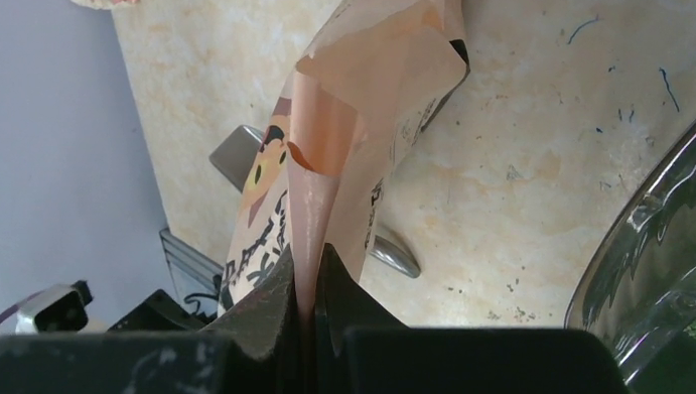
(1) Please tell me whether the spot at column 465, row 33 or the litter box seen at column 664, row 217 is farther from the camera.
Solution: The spot at column 465, row 33
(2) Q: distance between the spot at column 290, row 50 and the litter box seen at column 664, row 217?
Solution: ~332 mm
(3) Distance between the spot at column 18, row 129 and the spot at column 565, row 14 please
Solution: ~754 mm
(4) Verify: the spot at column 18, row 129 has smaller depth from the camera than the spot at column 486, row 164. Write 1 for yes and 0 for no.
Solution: 0
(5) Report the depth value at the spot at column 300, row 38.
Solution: ~401 mm
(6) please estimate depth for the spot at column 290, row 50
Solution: ~415 mm
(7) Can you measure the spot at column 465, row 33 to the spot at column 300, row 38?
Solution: ~168 mm
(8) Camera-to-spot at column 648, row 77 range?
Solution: ~236 mm
